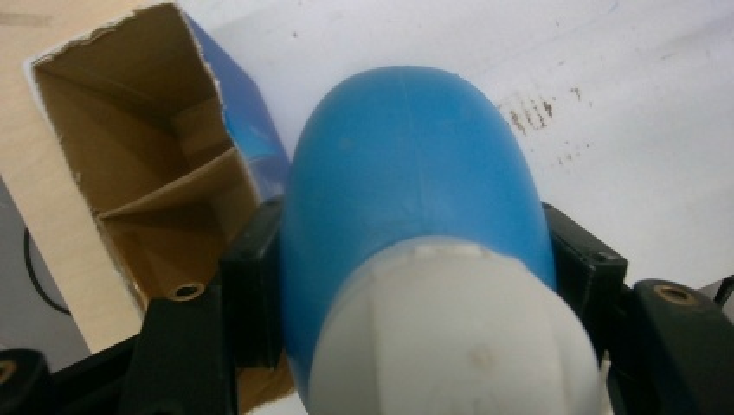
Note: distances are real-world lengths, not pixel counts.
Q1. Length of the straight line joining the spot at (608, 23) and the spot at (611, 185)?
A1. About 6.5 inches.

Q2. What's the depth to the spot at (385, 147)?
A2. About 3.1 inches.

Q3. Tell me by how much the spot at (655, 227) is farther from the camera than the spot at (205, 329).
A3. About 12.8 inches.

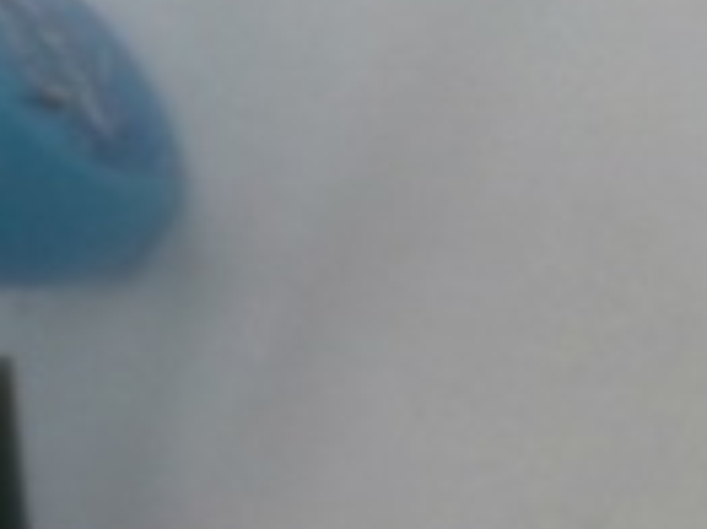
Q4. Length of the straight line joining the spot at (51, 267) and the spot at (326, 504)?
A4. About 4.3 inches.

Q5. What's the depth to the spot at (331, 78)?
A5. About 11.9 inches.

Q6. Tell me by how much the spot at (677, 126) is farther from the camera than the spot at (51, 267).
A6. About 2.6 inches.

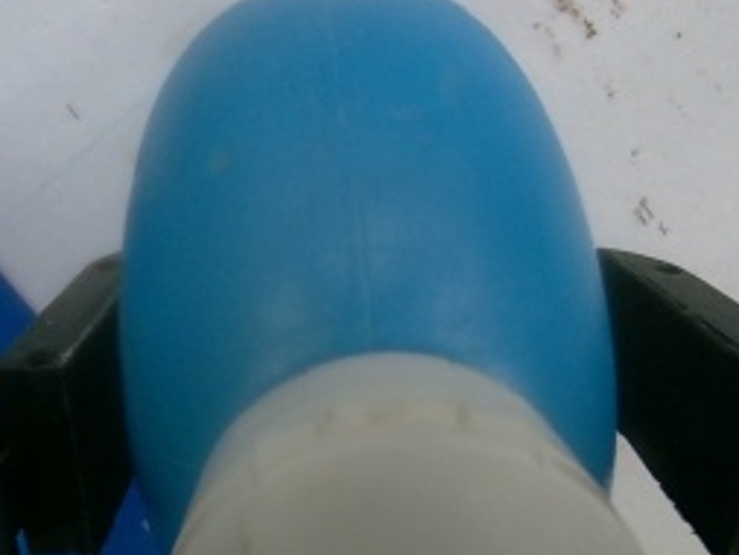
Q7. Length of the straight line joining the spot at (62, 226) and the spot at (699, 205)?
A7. About 8.8 inches.

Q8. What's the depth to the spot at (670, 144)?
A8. About 8.8 inches.

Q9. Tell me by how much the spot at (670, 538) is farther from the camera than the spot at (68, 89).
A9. About 2.4 inches.

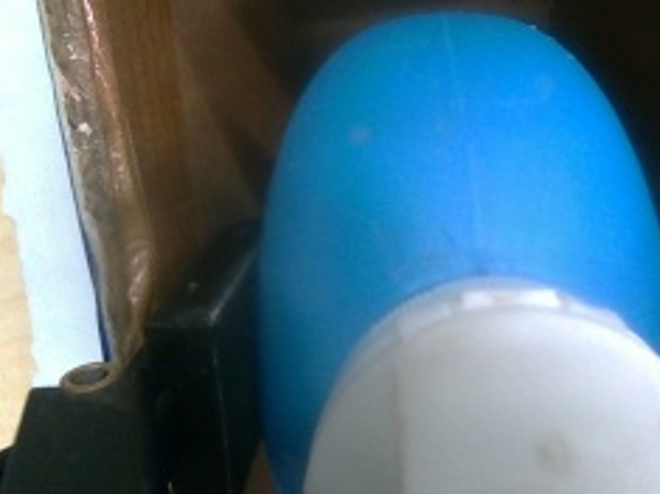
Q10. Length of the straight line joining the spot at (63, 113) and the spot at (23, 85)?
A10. About 7.9 inches.

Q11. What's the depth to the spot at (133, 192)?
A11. About 3.2 inches.

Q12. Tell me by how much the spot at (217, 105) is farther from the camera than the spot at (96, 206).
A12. About 1.5 inches.

